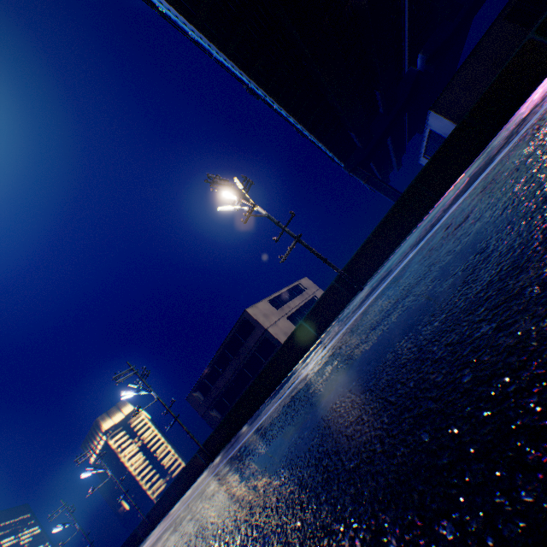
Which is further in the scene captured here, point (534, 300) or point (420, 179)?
point (420, 179)

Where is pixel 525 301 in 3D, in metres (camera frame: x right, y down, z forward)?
(0.82, 0.09, 0.90)

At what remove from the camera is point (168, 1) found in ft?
38.8

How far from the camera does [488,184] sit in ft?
10.9

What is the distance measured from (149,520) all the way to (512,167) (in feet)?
114

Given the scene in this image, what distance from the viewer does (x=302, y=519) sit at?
3.70ft

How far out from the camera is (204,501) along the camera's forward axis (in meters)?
4.92

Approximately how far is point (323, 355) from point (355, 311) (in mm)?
1576

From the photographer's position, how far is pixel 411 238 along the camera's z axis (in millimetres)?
8641

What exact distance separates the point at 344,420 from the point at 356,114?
37.0 metres

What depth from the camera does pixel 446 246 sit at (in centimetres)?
273

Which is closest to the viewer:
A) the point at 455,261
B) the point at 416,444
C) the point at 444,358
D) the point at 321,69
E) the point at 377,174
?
the point at 416,444

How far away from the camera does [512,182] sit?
229 cm

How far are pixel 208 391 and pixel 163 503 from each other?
11.3 m

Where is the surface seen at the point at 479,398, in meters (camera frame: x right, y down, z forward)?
(0.56, 0.34, 0.75)

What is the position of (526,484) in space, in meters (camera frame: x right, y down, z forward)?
(0.45, 0.38, 0.49)

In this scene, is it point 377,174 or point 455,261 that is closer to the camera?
point 455,261

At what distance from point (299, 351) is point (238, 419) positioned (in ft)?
22.9

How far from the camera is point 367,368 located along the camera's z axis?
1970 mm

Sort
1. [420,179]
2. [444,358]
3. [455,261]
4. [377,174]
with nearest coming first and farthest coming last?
[444,358], [455,261], [420,179], [377,174]

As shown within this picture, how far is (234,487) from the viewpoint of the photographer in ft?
10.5

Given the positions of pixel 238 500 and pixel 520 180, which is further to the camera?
pixel 238 500

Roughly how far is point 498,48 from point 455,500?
2626 cm
